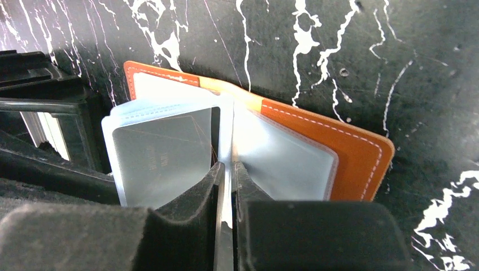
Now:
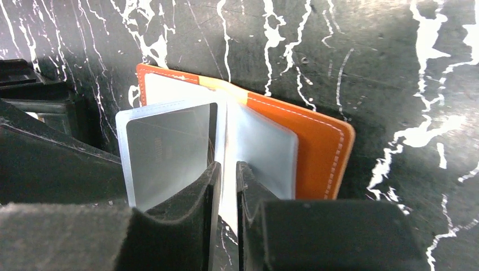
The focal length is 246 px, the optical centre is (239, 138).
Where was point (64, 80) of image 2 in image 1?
[79, 75]
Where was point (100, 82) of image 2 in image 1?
[113, 80]
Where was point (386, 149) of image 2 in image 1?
[446, 190]
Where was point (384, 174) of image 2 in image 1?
[440, 219]
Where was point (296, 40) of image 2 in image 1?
[335, 47]
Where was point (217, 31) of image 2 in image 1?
[236, 30]
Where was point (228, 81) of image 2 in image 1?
[247, 89]
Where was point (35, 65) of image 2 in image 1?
[52, 57]
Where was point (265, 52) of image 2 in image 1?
[293, 59]
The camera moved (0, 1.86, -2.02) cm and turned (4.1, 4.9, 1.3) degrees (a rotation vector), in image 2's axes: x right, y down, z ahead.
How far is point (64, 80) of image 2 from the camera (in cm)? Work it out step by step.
Same point in image 1: (79, 75)
Lens distortion: small
Corrected for the turn = (79, 75) rotated by (-4.1, -4.9, -1.3) degrees = (49, 94)
Shift in x = 49 - 64 = -15 px
Pixels from centre = 49 - 239 = -190 px
Depth = (focal length * move right - pixels from centre * move ahead) / shift = (246 * 0 - (-190) * (-2.02)) / (-15) = (0 - 383.8) / (-15) = -383.8 / (-15) = 25.6 cm
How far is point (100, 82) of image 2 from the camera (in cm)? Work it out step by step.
Same point in image 1: (113, 80)
Lens distortion: small
Corrected for the turn = (113, 80) rotated by (-4.1, -4.9, -1.3) degrees = (86, 99)
Shift in y = 99 - 82 = 17 px
Pixels from centre = 99 - 138 = -39 px
Depth = (focal length * move down - pixels from centre * move ahead) / shift = (246 * 1.86 - (-39) * (-2.02)) / 17 = (457.56 - 78.78) / 17 = 378.78 / 17 = 22.3 cm
